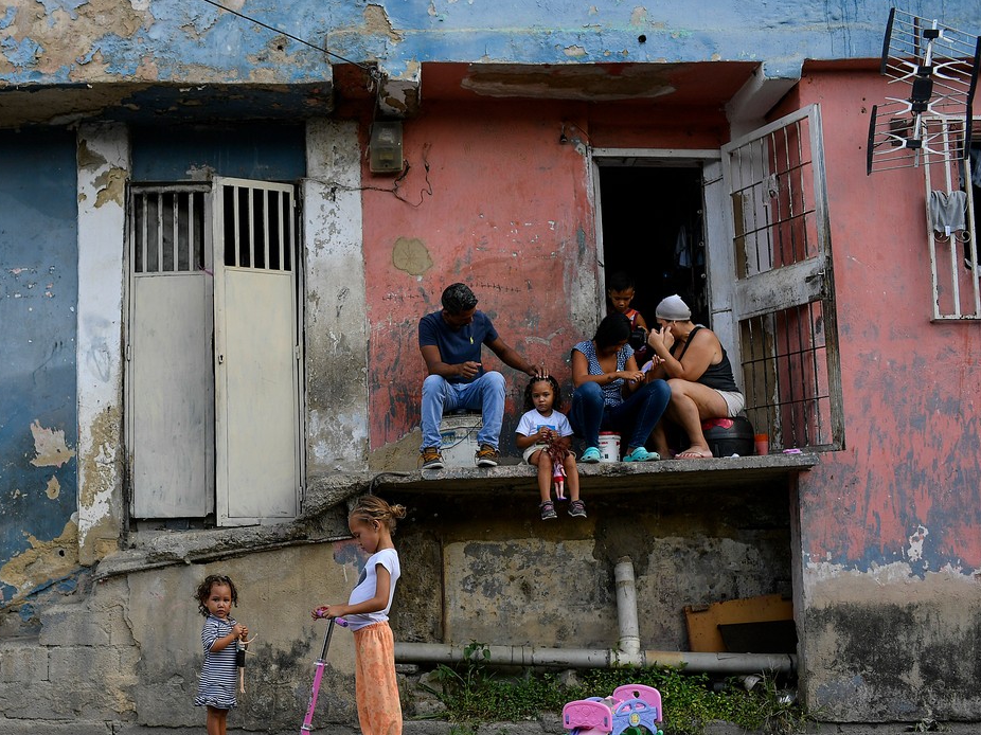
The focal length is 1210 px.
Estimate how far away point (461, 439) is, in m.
7.711
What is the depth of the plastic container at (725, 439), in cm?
792.6
